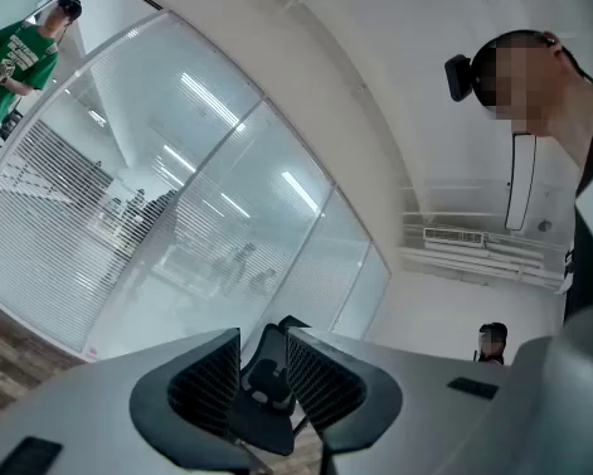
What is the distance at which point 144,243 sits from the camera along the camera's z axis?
813 mm

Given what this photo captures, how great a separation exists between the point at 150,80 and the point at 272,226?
4.059 feet

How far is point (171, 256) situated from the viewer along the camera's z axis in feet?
3.016

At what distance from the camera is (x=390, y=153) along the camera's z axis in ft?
7.584

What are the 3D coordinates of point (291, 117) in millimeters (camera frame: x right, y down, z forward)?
(-13, -950, 1372)

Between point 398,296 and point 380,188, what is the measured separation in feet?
5.470

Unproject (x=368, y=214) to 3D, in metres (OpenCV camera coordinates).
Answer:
(0.845, -0.263, 2.214)

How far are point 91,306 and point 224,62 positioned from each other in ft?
5.787

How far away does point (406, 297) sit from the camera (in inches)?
108.42

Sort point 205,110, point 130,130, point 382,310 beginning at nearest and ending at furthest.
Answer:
point 130,130, point 205,110, point 382,310

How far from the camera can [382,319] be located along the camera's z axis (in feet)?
8.808

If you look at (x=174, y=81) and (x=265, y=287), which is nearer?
(x=174, y=81)

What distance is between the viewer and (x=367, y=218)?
2.201 m

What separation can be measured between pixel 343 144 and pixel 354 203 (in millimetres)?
615

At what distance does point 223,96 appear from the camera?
1.005 meters

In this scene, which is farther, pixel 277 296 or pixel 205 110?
pixel 277 296

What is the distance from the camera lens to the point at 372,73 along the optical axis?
1548 millimetres

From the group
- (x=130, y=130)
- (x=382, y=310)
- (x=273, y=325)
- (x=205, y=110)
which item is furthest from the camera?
(x=382, y=310)

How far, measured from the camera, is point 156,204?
0.842 m

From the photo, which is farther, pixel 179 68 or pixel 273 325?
pixel 273 325

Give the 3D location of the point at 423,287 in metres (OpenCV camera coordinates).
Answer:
(2.006, 0.770, 2.746)

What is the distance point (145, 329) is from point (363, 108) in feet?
9.558

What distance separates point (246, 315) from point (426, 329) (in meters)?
2.587
